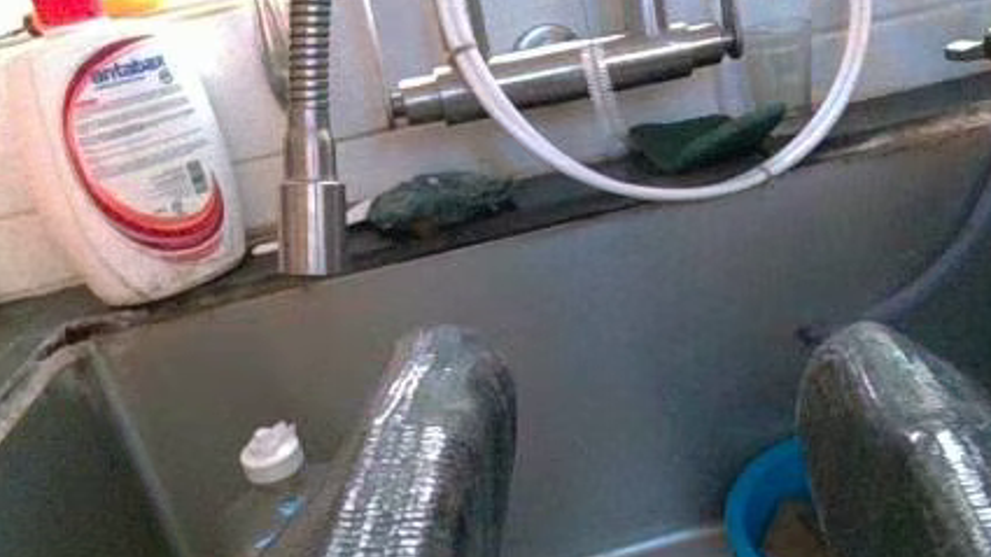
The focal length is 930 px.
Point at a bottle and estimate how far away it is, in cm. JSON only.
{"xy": [129, 161], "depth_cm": 44.0}
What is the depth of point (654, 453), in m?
0.534
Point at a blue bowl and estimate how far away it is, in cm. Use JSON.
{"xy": [777, 476], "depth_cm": 53.3}
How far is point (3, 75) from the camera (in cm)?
42.7
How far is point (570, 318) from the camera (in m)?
0.495
